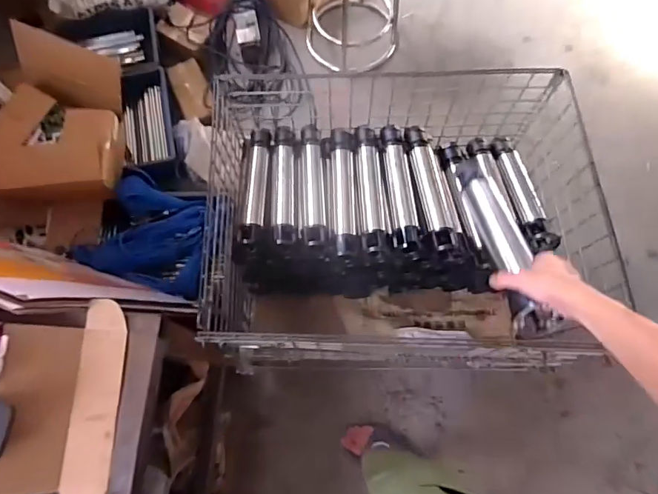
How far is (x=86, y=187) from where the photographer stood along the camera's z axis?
137.2cm

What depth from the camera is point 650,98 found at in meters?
1.739

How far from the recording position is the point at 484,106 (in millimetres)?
1202

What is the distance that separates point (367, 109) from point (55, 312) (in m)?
0.846

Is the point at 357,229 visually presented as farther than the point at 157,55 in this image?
No

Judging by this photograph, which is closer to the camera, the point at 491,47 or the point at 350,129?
the point at 350,129

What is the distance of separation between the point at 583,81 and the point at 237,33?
1339mm

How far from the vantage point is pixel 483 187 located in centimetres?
83.5

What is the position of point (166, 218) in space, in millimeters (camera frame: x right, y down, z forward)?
(-524, -91, 1414)

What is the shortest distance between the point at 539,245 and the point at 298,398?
2.745 ft

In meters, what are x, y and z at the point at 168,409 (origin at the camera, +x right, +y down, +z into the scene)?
(-0.424, 0.428, 1.166)

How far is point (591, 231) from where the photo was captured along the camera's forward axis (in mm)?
935

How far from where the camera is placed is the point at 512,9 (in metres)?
1.818

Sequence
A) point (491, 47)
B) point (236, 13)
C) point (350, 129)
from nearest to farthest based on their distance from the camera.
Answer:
1. point (350, 129)
2. point (236, 13)
3. point (491, 47)

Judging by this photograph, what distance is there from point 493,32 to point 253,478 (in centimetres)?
192.2

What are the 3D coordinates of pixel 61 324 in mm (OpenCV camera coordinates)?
(-448, 129, 729)

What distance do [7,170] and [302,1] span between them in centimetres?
128.8

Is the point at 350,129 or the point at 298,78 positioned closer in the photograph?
the point at 350,129

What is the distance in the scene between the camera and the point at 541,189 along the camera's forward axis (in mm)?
1131

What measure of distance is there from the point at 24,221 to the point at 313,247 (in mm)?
1066

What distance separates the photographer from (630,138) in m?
1.727

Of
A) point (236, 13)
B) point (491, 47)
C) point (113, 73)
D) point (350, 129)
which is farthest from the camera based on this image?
point (491, 47)

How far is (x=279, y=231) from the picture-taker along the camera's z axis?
1036 millimetres
